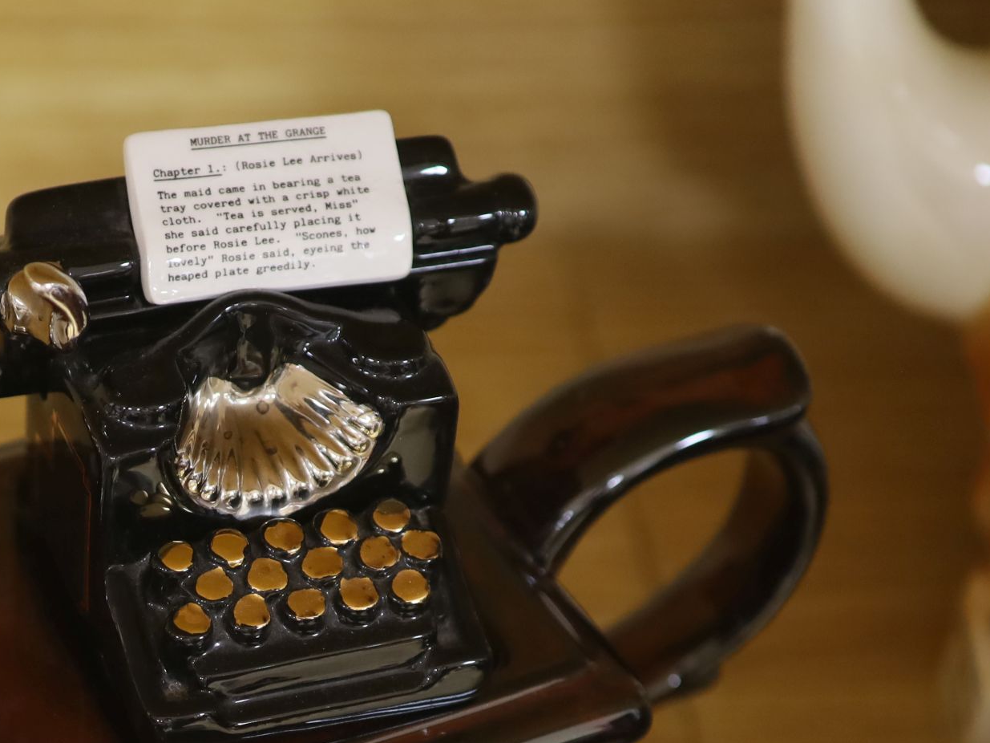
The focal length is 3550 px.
> How wide is the black typewriter @ column 243, row 460 where the fingers would close on it?
8.2 cm.
